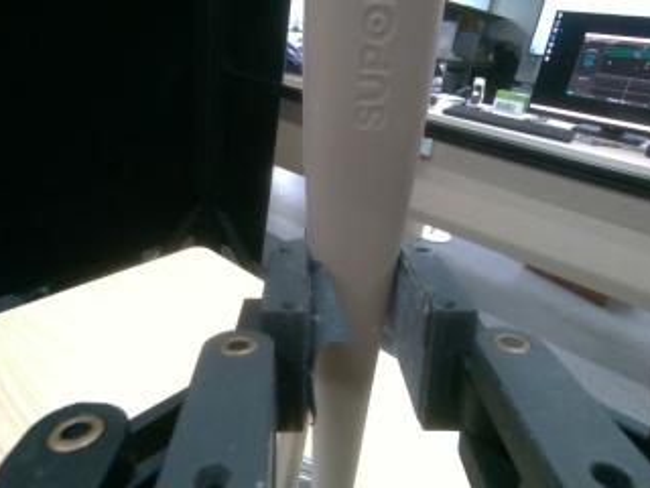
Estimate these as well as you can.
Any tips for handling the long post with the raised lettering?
Grip firmly, keep it from twisting
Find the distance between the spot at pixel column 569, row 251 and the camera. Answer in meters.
1.51 m
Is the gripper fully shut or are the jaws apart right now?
Partly open, jaws around a post
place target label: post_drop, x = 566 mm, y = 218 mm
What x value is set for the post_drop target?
566 mm
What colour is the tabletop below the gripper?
It's a pale, light wood colour.
